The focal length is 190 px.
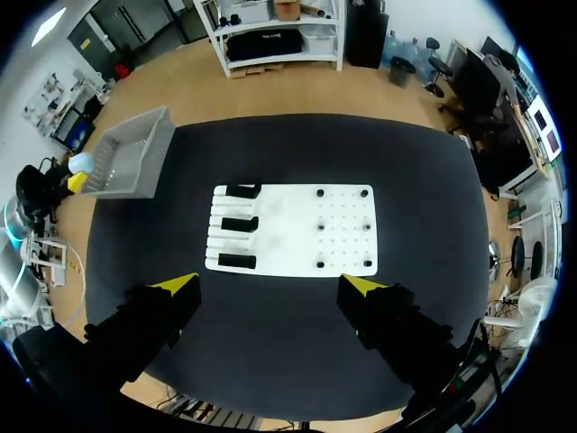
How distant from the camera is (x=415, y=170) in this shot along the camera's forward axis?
317 mm

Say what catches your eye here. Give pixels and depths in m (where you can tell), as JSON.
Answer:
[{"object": "held case", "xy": [82, 162]}, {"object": "box", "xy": [127, 153], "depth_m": 0.460}, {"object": "board", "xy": [293, 230], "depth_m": 0.315}]

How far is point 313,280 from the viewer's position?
0.291 metres

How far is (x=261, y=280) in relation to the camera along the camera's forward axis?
0.992 feet

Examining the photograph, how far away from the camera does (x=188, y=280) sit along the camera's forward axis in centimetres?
9.2

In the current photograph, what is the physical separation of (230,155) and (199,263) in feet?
0.745

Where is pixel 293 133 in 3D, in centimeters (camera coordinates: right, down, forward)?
(3.5, -16.1, 37.9)

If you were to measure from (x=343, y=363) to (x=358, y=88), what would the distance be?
1849mm

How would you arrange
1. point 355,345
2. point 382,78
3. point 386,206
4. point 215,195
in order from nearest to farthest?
point 355,345 < point 386,206 < point 215,195 < point 382,78

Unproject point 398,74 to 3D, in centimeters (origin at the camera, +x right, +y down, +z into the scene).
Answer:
(113.5, -126.5, 115.1)

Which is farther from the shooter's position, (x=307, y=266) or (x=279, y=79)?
(x=279, y=79)

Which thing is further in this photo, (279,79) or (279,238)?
(279,79)

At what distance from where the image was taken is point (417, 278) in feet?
0.854

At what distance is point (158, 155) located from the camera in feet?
1.263

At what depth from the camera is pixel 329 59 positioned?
136.6 cm

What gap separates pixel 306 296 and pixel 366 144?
0.314 m

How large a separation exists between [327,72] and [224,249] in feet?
6.204

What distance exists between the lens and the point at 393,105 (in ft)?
4.069
